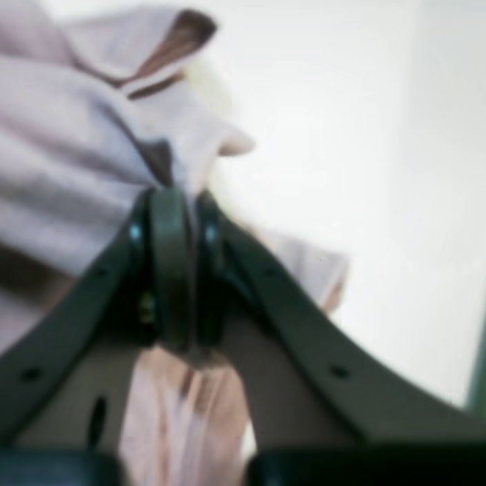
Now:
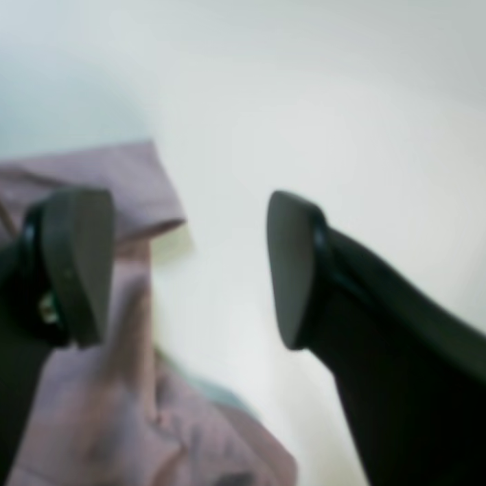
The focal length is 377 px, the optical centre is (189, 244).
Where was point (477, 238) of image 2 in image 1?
[404, 109]
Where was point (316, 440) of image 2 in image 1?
hidden
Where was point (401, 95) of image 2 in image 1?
out of view
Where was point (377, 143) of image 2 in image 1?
[288, 34]
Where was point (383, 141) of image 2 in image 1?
[294, 32]
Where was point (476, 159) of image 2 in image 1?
[385, 40]
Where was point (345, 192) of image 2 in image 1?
[269, 78]
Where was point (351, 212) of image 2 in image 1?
[278, 95]
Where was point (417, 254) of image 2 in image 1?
[351, 128]
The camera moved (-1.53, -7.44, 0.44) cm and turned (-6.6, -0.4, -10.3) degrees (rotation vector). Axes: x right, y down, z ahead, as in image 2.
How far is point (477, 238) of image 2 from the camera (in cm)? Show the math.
Same point in image 1: (404, 109)
Lens distortion: small
With the camera's turn undone = (404, 109) rotated by (6.6, 0.4, 10.3) degrees = (443, 101)
Disparity in y = 101 − 238 = -137 px
Pixels from centre = 101 − 244 = -143 px
Depth = (focal length × move down − pixels from centre × move ahead) ÷ disparity = (377 × (-7.44) − (-143) × 0.44) ÷ (-137) = (-2804.88 − (-62.92)) ÷ (-137) = -2741.96 ÷ (-137) = 20.0 cm
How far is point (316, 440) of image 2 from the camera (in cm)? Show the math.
Same point in image 1: hidden, so can't triangulate
Depth by eye ≈ 18.8 cm
